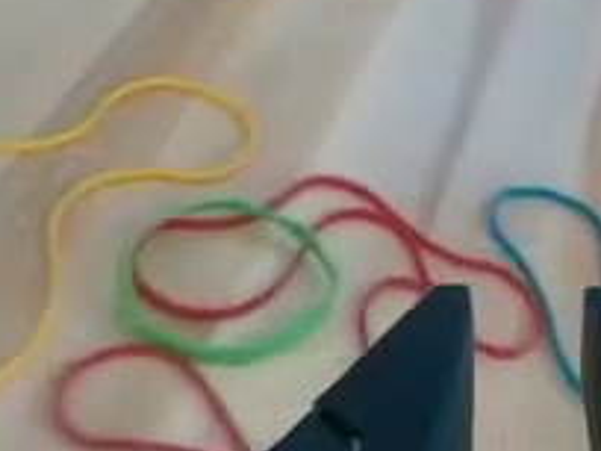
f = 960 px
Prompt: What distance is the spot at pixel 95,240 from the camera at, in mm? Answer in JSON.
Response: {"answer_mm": 288}

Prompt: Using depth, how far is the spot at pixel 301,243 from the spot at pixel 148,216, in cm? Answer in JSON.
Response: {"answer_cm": 4.6}

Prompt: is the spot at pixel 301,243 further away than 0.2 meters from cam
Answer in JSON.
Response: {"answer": true}

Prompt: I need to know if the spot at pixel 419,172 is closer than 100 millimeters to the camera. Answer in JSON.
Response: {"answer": false}

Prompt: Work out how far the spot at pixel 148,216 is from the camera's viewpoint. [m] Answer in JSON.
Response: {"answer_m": 0.296}

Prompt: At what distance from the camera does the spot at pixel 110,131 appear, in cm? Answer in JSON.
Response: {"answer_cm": 31.2}

